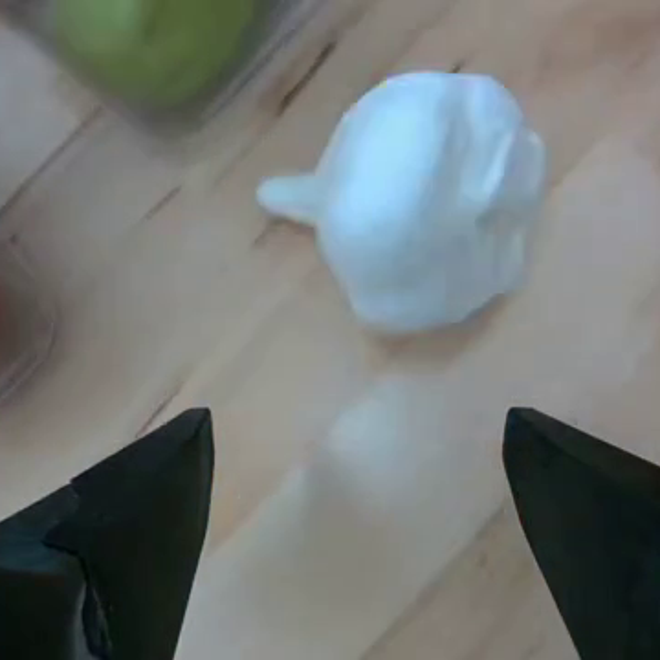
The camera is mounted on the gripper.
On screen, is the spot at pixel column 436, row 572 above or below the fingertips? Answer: below
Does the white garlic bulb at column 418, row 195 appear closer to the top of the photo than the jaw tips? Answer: yes
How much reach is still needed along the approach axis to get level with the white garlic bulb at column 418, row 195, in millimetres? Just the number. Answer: 31
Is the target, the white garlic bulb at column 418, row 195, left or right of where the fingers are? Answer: right
